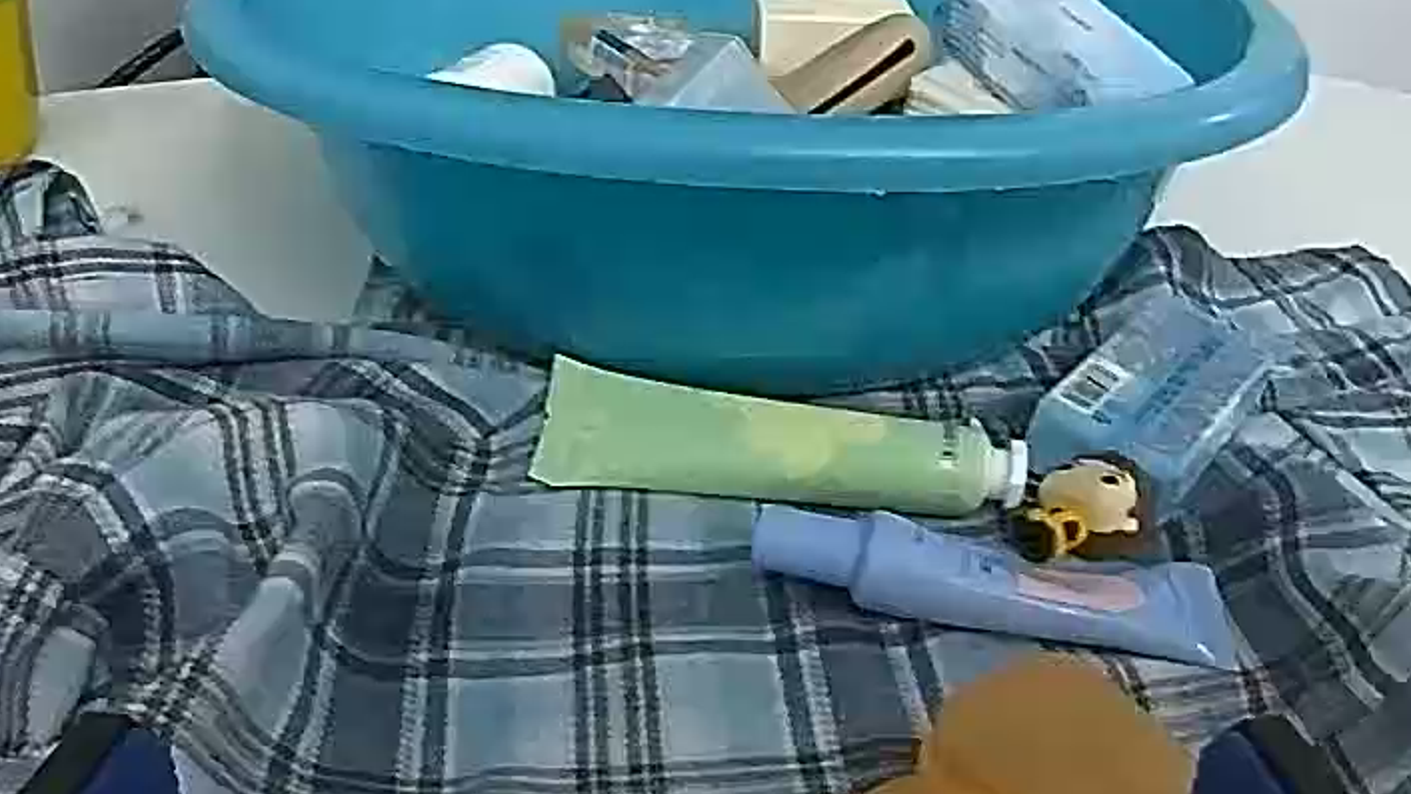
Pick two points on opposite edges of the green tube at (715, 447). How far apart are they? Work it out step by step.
Real span: about 11.8 cm
Opposite edges: (545, 419), (1019, 497)
Span in pixels = sqrt((1019 - 545)^2 + (497 - 419)^2) = 480 px
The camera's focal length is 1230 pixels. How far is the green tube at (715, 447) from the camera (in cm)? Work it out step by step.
Distance = focal length * real span / span in pixels = 1230 * 11.8 / 480 = 30.2 cm
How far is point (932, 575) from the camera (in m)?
0.26
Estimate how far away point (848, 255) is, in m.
0.28
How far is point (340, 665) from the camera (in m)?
0.24
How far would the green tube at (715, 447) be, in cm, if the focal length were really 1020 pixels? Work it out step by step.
Distance = focal length * real span / span in pixels = 1020 * 11.8 / 480 = 25.1 cm
